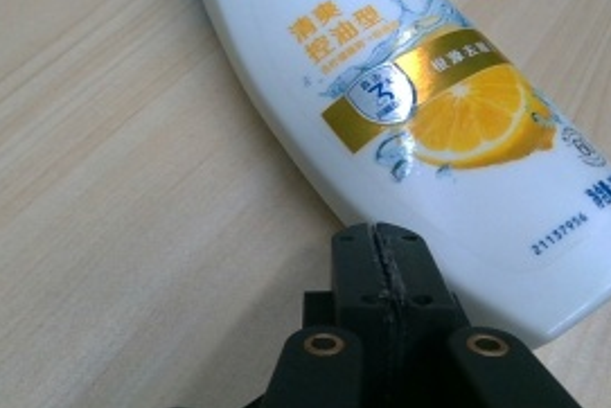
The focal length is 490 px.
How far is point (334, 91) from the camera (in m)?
0.11
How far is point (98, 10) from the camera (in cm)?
15.5
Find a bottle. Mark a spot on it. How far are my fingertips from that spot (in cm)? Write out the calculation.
Where the fingertips would meet: at (373, 264), depth ≈ 11.4 cm
Bottle: at (436, 149), depth ≈ 10.5 cm
Forward = object depth − fingertip depth = 10.5 − 11.4 = -0.9 cm
Right of the fingertips ≈ 1.3 cm
Down from the fingertips ≈ -2.5 cm
Total distance = √(forward² + right² + down²) = √((-0.9)² + 1.3² + (-2.5)²) = 3.0 cm
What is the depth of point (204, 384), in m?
0.11
